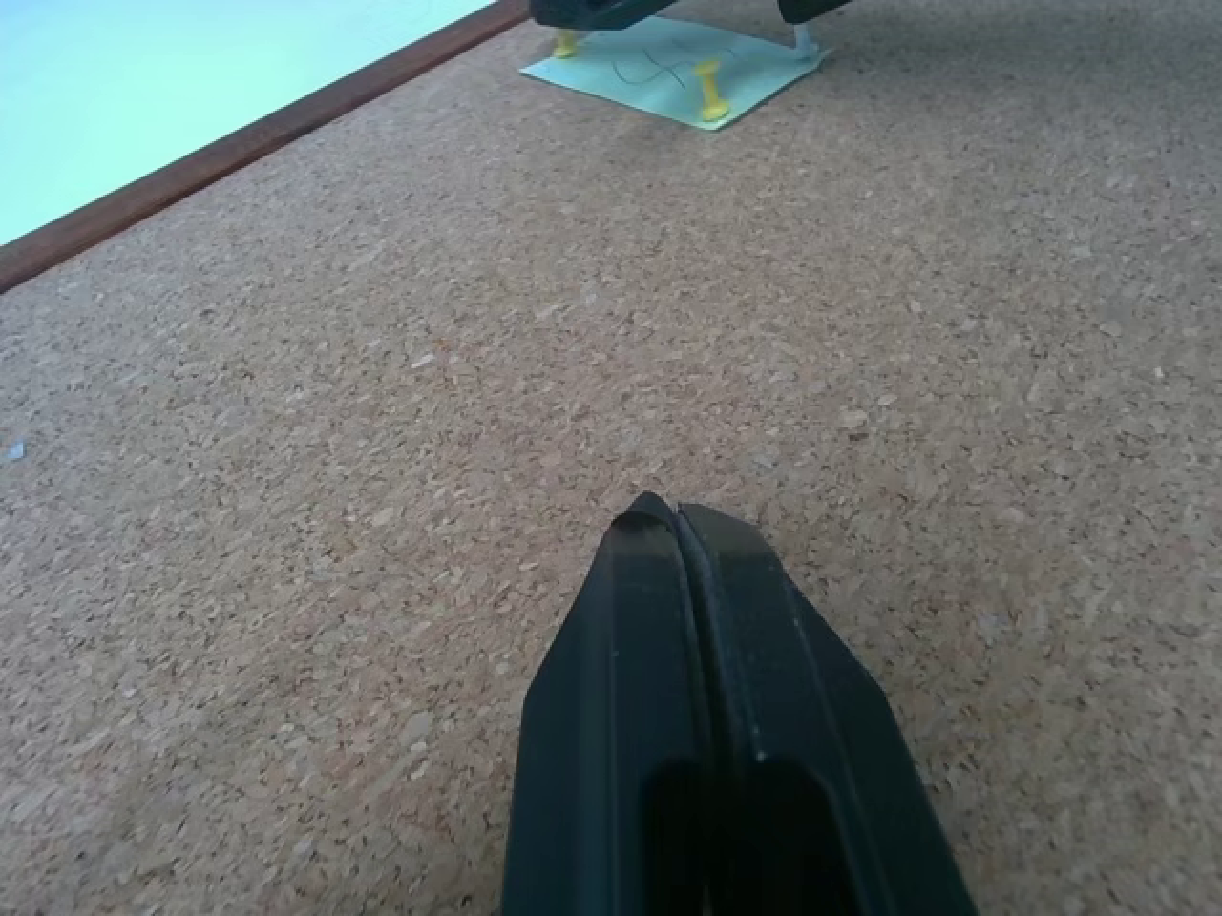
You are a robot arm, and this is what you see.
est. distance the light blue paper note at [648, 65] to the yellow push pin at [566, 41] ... 0.033 m
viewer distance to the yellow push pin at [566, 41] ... 0.226 m
